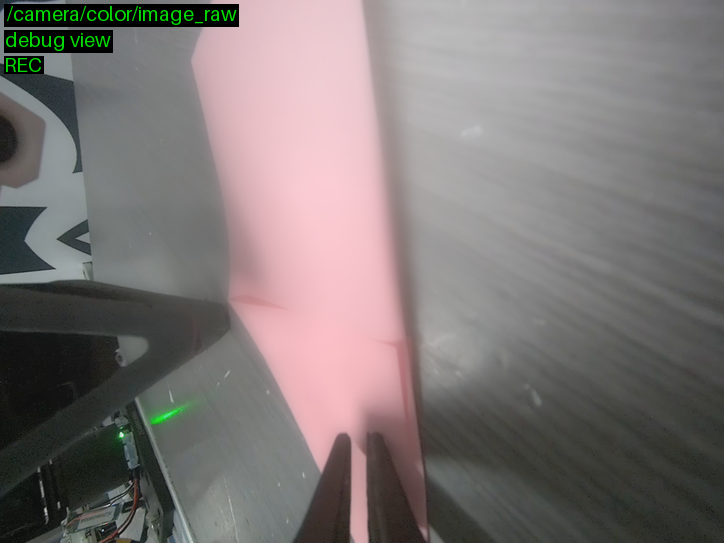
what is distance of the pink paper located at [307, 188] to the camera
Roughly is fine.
~3 inches
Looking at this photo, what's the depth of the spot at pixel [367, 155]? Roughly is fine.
~3 inches
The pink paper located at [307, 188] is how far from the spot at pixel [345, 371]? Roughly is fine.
~2 inches
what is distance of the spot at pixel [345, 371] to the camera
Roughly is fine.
~4 inches
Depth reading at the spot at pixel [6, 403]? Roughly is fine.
~4 inches
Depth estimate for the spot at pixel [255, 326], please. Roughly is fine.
~5 inches
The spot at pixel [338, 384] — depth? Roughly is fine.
~4 inches
